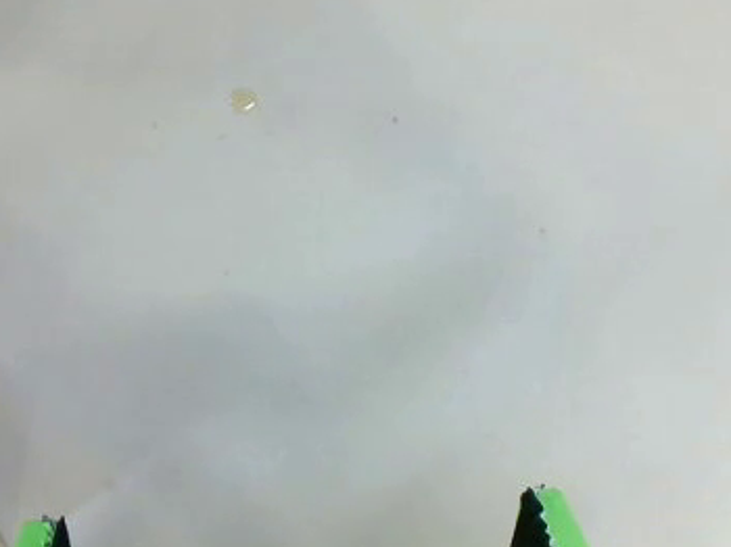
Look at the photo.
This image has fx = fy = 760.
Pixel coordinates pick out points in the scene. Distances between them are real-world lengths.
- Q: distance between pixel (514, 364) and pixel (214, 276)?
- About 9.9 centimetres
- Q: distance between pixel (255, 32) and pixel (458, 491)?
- About 16.5 centimetres
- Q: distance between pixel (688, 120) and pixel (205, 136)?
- About 16.6 centimetres
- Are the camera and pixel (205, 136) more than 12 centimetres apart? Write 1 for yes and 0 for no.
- 1
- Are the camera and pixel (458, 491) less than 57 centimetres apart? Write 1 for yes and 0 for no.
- 1
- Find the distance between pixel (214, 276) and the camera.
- About 23.8 centimetres
